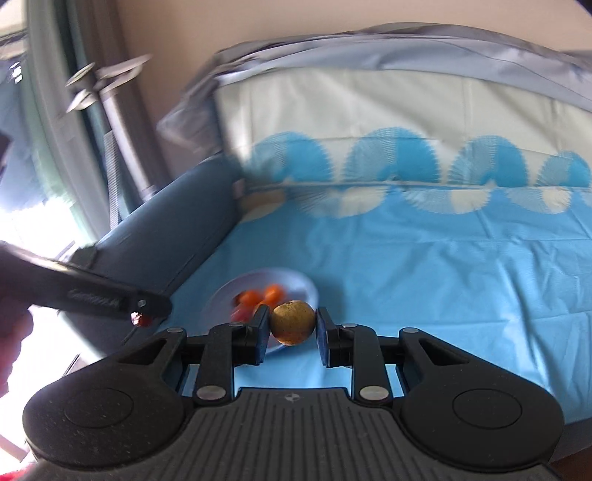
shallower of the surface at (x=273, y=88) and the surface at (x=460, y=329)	the surface at (x=460, y=329)
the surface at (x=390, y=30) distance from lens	58.2 cm
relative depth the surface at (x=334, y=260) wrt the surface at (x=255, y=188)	-27.3 cm
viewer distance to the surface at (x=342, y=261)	55.3 cm
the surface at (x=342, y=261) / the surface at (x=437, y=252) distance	19.4 cm
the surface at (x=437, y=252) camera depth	49.9 cm
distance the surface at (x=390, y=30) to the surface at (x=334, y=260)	68.2 cm
